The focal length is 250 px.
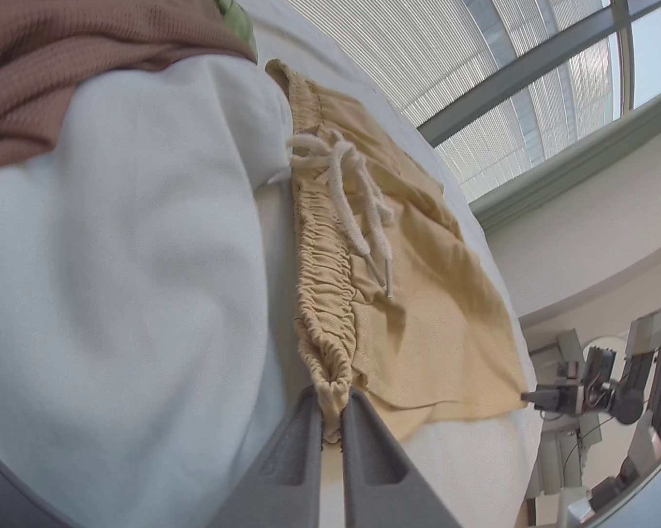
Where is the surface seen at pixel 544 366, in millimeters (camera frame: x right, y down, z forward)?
(1997, 965, 1807)

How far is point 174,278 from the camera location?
2.30 inches

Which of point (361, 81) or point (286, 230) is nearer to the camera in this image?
point (286, 230)

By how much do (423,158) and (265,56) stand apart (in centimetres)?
63.0

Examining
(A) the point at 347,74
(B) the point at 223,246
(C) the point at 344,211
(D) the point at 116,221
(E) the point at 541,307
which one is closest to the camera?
(D) the point at 116,221

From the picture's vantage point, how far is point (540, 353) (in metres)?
1.828

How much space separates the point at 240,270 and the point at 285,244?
6.0 cm

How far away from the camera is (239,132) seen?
0.332 feet

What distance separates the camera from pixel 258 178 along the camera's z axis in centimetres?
11.7

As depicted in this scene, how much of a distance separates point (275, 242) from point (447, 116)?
1550mm

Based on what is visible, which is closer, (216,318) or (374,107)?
(216,318)

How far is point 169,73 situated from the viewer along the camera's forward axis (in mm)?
75

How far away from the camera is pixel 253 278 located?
8.3 centimetres

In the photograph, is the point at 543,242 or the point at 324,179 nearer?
the point at 324,179

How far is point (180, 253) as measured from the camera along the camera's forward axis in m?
0.061

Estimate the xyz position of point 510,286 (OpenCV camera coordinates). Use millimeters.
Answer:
(1416, 179, 1725)

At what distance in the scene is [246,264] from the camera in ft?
0.271

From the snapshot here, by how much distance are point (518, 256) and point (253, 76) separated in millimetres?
2225

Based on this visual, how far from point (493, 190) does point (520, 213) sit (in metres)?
0.366

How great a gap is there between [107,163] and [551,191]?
2371mm

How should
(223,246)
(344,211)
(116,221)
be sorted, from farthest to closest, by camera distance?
(344,211) > (223,246) > (116,221)

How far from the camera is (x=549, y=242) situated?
1571mm

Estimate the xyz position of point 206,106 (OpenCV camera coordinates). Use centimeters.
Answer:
(-4.9, -6.3, 8.3)
